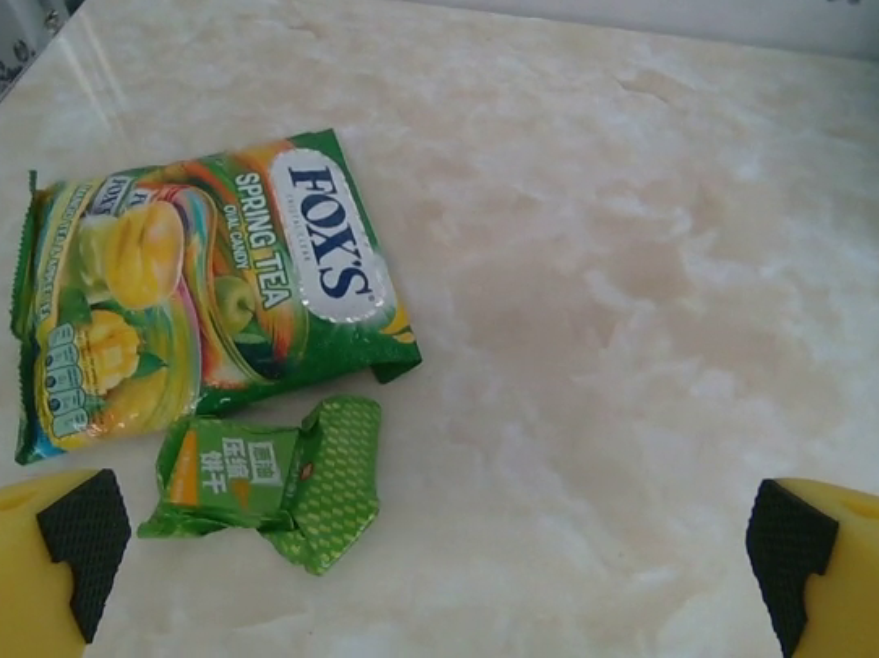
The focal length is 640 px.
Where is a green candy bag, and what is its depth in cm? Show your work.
Location: (208, 287)
Edges: (12, 323), (377, 239)
Apparent span = √((377 − 12)² + (323 − 239)²) = 375 px
Real span ≈ 14.7 cm
Depth = focal length × real span / apparent span = 640 × 14.7 / 375 = 25.1 cm
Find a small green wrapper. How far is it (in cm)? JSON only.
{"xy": [273, 478], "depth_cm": 21.8}
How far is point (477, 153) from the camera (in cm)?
34.4
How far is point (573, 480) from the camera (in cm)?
24.2
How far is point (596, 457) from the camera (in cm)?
24.7
